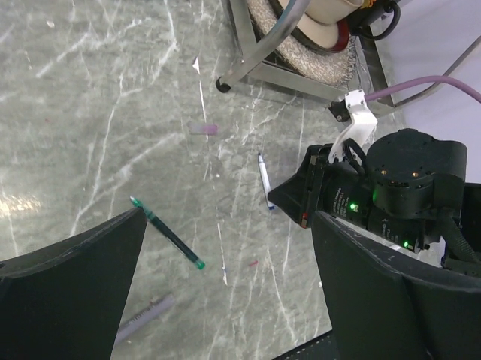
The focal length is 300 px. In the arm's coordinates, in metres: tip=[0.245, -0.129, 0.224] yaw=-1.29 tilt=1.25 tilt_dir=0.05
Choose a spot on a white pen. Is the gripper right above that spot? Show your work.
White pen: pixel (266, 185)
Going straight down, the gripper lands at: (122, 243)
Offset right in the image ≈ 0.195 m
Offset up in the image ≈ 0.099 m
Image right, in the arm's axes = (cos(yaw), sin(yaw)) = (cos(-1.29), sin(-1.29)) = (0.277, -0.961)
Image up, in the arm's axes = (-sin(yaw), cos(yaw)) = (0.961, 0.277)
Move = offset right × image right + offset up × image up = 0.195 × (0.277, -0.961) + 0.099 × (0.961, 0.277) = (0.149, -0.160) m
Target = tip + move = (0.245, -0.129) + (0.149, -0.160) = (0.394, -0.289) m
Length of the move = √(0.149² + (-0.160)²) = 0.219 m
Lined up (within 0.02 m)? 0.219 ≥ 0.02, so no
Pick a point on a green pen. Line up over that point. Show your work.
Green pen: pixel (154, 220)
Going straight down, the gripper lands at: (122, 243)
Offset right in the image ≈ 0.031 m
Offset up in the image ≈ 0.028 m
Image right, in the arm's axes = (cos(yaw), sin(yaw)) = (cos(-1.29), sin(-1.29)) = (0.277, -0.961)
Image up, in the arm's axes = (-sin(yaw), cos(yaw)) = (0.961, 0.277)
Move = offset right × image right + offset up × image up = 0.031 × (0.277, -0.961) + 0.028 × (0.961, 0.277) = (0.035, -0.022) m
Target = tip + move = (0.245, -0.129) + (0.035, -0.022) = (0.280, -0.151) m
Length of the move = √(0.035² + (-0.022)²) = 0.041 m
Already lined up (within 0.02 m)? 0.041 ≥ 0.02, so no
